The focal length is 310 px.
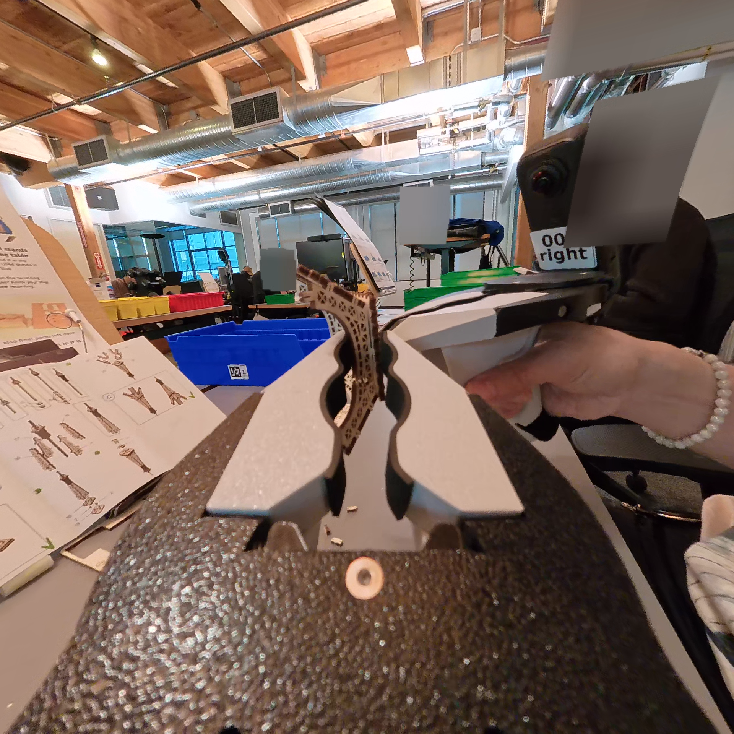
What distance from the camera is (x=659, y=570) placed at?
0.779ft

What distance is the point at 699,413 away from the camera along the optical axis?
0.618ft

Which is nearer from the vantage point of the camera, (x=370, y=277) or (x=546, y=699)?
(x=546, y=699)

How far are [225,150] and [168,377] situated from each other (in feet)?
15.790

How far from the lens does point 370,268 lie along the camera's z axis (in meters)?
1.238

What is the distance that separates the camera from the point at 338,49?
140.56 inches

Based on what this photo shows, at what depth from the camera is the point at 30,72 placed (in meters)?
3.158

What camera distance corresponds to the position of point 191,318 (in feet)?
6.973

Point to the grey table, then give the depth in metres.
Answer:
[39,619], 0.189 metres

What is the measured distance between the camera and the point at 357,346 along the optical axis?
5.04 inches

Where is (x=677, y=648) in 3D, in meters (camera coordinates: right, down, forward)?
(0.156, 0.142, 0.155)

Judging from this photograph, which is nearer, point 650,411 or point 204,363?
point 650,411

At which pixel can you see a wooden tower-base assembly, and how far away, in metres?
(366, 343), 0.128 metres

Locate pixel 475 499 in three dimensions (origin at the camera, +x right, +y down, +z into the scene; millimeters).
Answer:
(23, 29, 66)

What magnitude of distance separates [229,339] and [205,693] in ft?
1.911

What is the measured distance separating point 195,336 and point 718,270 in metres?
1.304

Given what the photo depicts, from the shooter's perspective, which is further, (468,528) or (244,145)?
(244,145)

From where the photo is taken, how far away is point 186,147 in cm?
393.8

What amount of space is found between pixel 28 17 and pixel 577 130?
5.372m
